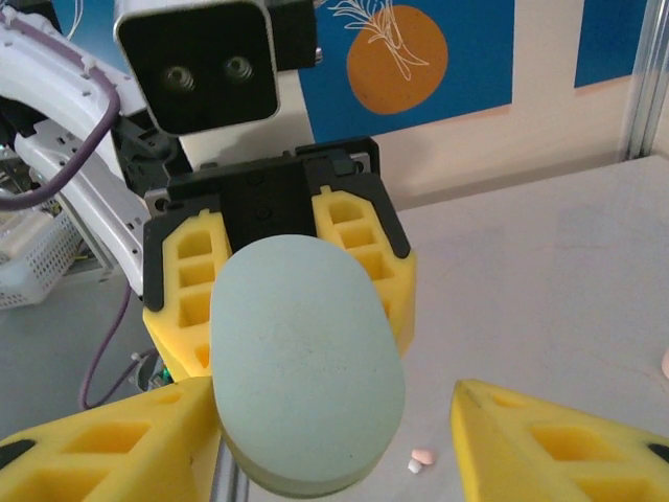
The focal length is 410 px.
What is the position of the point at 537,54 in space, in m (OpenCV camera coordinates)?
(0.336, -0.321, 0.666)

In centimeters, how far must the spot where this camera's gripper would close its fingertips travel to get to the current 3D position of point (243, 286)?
3.4

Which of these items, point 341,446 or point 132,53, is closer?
point 341,446

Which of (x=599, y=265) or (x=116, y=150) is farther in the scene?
(x=599, y=265)

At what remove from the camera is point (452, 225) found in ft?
2.23

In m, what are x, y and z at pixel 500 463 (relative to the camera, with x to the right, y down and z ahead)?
(0.028, 0.036, 0.069)

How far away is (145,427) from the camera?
6.9 cm

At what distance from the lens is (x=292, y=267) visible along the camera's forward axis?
9.9 cm

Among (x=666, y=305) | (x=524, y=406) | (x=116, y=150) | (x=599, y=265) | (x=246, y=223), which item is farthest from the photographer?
(x=599, y=265)

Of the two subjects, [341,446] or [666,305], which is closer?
[341,446]

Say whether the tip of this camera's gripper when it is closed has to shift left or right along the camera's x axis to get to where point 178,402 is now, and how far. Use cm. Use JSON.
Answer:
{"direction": "left", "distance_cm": 3.0}

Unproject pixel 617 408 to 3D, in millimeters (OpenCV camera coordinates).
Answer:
(269, 149, 384)

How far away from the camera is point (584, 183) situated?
0.69m

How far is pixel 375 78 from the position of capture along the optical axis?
0.67 metres

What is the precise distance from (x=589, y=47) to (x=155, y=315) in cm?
80.5

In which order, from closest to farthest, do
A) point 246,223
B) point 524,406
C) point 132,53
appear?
point 524,406 < point 132,53 < point 246,223

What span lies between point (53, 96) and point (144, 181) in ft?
0.35

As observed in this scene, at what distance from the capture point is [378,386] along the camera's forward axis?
0.08 m

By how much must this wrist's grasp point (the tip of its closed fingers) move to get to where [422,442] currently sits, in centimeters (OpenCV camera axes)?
(8.7, 15.3, 30.3)

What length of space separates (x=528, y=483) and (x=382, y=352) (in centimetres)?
3.5

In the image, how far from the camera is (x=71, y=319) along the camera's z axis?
0.69 metres

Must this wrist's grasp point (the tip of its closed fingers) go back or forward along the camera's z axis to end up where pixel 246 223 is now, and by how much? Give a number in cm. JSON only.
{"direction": "forward", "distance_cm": 6.8}

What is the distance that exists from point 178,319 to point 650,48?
85.9 centimetres

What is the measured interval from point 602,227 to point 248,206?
1.994 ft

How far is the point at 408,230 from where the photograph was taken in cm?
69.1

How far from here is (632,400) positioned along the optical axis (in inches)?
15.25

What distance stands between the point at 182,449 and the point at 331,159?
0.12 meters
